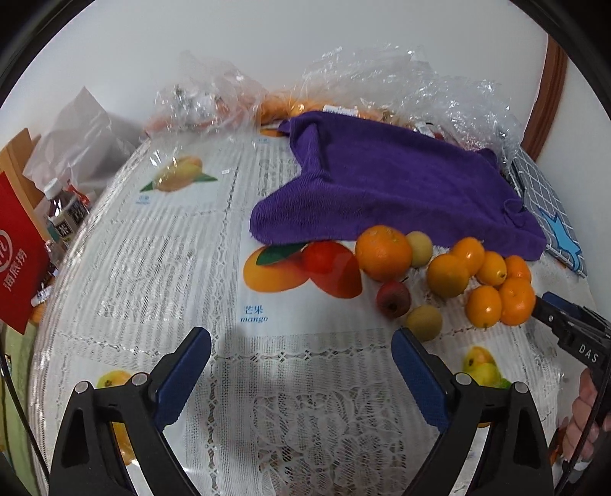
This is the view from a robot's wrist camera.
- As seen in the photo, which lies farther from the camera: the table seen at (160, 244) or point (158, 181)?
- point (158, 181)
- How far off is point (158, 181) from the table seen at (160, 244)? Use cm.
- 10cm
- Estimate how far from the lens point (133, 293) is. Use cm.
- 14cm
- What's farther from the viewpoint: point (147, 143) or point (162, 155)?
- point (147, 143)
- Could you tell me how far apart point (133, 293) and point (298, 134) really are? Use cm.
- 23cm
